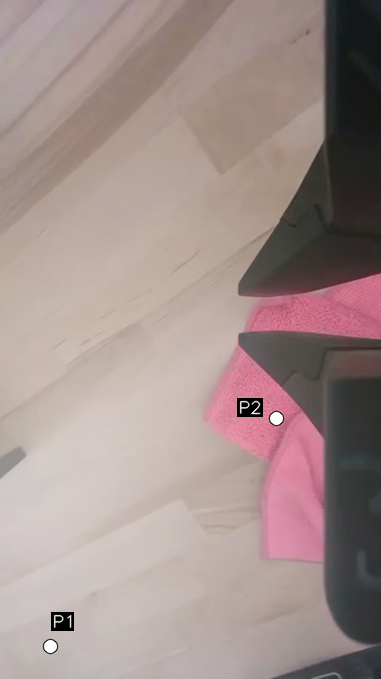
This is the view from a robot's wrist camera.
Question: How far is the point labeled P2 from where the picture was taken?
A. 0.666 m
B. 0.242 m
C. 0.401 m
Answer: B. 0.242 m

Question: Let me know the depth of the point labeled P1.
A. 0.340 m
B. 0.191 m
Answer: A. 0.340 m

